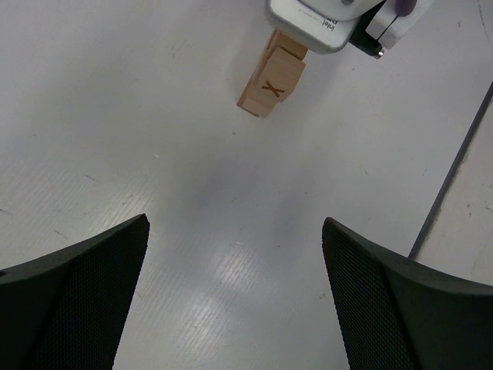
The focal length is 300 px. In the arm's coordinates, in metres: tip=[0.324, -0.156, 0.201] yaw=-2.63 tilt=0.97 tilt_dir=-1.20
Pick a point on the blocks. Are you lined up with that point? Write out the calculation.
Blocks: pixel (279, 75)
Spot straight below the gripper: (205, 215)
Gap right in the picture ≈ 0.052 m
Gap up in the picture ≈ 0.121 m
Picture right, in the arm's axes = (cos(yaw), sin(yaw)) = (cos(-2.63), sin(-2.63)) = (-0.872, -0.490)
Picture up, in the arm's axes = (-sin(yaw), cos(yaw)) = (0.490, -0.872)
Move = gap right * picture right + gap up * picture up = 0.052 * (-0.872, -0.490) + 0.121 * (0.490, -0.872) = (0.014, -0.131) m
Target = tip + move = (0.324, -0.156) + (0.014, -0.131) = (0.338, -0.287) m
Length of the move = sqrt(0.014^2 + (-0.131)^2) = 0.132 m
Lined up (within 0.02 m)? 0.132 >= 0.02, so no
